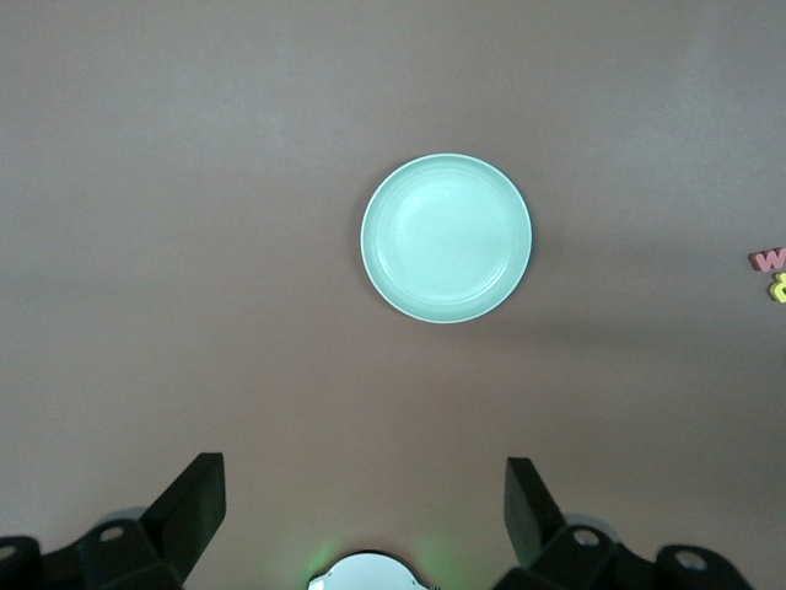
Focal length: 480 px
the green plate near (446, 234) offset from gripper (L/R) (cm): right 7.0
Vertical end effector aim correction toward the green plate near (446, 234) (wrist cam): up
TCP to the green plate near (446, 234) along tool axis (cm): 42.4
